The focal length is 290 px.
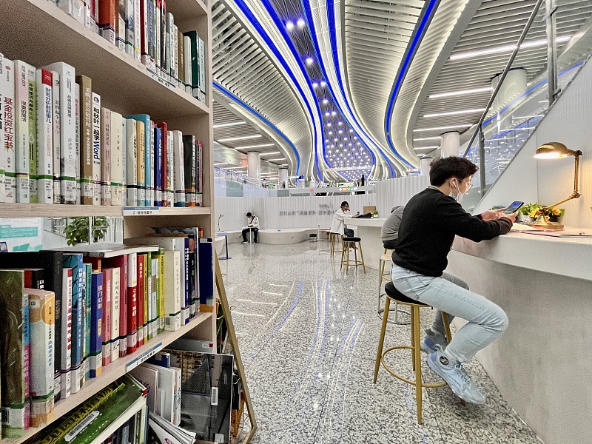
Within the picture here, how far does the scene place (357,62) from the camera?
7.01 m

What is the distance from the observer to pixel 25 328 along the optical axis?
0.64m

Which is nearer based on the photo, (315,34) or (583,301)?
(583,301)

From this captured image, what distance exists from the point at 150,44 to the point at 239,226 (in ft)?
39.1

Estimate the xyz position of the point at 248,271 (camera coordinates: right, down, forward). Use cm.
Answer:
(-100, 104, 617)

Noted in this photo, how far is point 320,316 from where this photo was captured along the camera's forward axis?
3395mm

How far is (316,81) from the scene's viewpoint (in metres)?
9.61

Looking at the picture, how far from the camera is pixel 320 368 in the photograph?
2250mm

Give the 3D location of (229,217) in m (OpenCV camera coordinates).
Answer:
(-2.67, -0.19, 11.82)

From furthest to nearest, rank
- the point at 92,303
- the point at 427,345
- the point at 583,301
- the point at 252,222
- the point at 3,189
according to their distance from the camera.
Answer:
1. the point at 252,222
2. the point at 427,345
3. the point at 583,301
4. the point at 92,303
5. the point at 3,189

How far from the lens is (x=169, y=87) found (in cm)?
106

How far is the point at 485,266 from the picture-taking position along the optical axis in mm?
2178

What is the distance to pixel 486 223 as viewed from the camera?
1.52m

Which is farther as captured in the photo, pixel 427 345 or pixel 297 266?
pixel 297 266

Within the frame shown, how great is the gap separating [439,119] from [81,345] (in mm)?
12409

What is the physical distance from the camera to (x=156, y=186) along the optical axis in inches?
41.3

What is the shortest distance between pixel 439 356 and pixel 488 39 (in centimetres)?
650

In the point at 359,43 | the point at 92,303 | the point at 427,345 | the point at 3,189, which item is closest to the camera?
the point at 3,189

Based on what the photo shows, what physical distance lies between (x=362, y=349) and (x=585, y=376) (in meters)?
1.53

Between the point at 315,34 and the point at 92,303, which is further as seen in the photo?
the point at 315,34

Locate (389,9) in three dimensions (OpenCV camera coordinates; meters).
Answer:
(1.56, -3.54, 4.88)

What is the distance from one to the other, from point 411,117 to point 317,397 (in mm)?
9740

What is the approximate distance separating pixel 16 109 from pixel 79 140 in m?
0.14
